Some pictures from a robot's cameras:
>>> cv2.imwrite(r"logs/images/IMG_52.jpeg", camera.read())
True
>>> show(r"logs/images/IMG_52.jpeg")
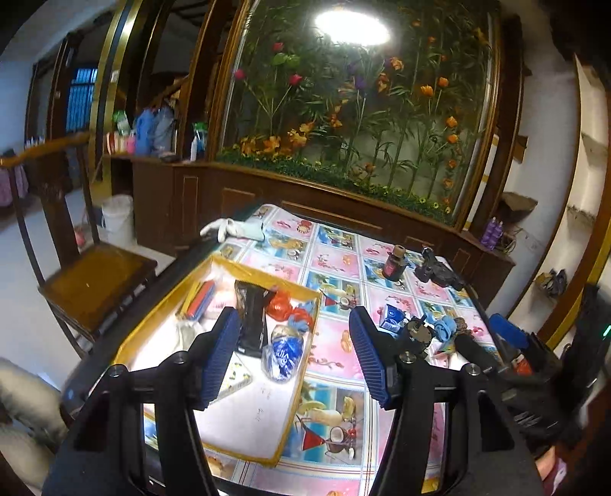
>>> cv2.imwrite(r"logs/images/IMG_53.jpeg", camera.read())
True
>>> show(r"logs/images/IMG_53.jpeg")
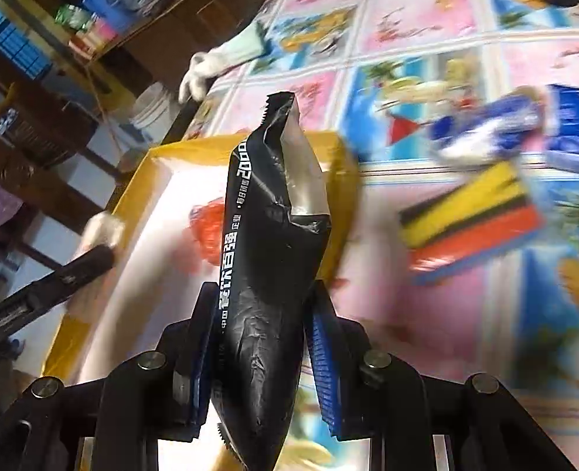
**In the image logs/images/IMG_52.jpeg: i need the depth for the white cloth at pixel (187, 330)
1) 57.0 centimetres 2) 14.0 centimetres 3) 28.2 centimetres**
3

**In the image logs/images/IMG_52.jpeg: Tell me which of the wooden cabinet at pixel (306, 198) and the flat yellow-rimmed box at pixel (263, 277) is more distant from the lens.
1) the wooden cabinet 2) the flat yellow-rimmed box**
1

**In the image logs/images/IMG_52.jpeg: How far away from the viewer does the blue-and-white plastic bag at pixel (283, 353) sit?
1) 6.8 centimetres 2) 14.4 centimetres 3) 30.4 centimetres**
3

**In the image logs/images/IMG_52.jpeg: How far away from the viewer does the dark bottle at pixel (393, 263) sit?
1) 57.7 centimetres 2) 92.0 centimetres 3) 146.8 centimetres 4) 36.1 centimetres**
1

